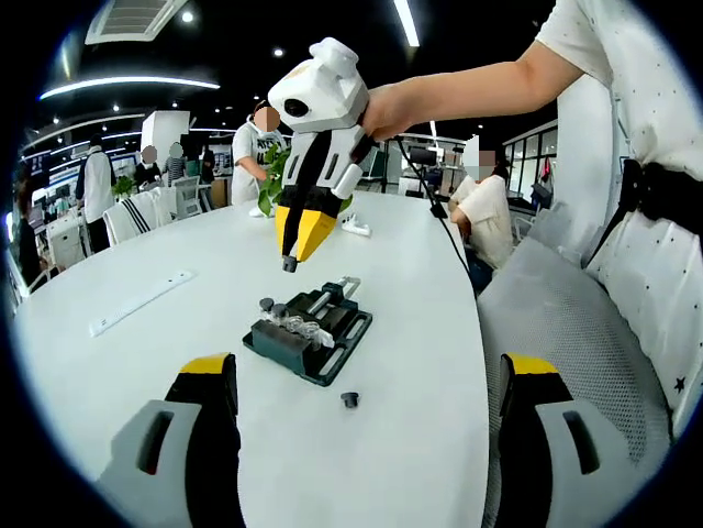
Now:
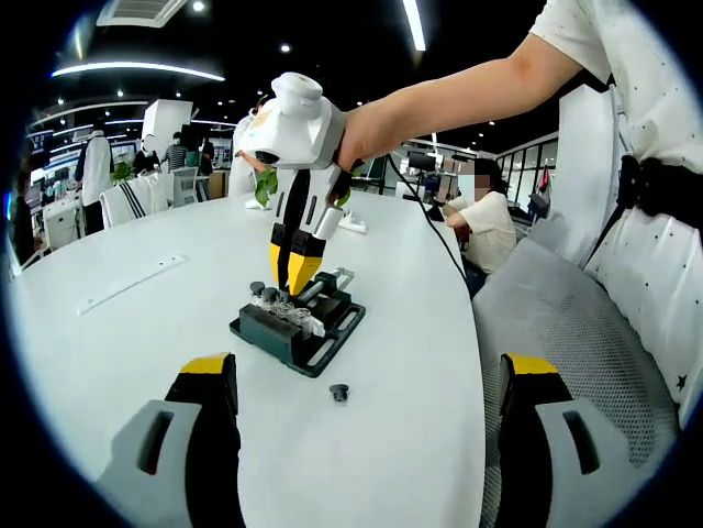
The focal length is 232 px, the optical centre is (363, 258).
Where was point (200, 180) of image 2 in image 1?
[202, 189]
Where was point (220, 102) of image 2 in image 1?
[217, 110]
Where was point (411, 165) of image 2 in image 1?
[412, 160]
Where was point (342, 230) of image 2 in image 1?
[346, 234]
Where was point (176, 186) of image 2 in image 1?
[179, 198]
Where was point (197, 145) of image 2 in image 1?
[197, 154]
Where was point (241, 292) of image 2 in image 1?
[250, 305]
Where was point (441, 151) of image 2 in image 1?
[441, 144]
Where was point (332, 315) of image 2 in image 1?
[340, 324]
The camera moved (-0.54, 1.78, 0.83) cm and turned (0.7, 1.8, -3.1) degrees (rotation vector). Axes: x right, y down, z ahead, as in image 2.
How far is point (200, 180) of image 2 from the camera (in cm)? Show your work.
In image 1: (202, 189)
Lens distortion: too large to triangulate
Depth ≈ 252.6 cm
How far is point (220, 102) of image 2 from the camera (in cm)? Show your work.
In image 1: (217, 110)
Lens distortion: too large to triangulate
Depth ≈ 386.7 cm
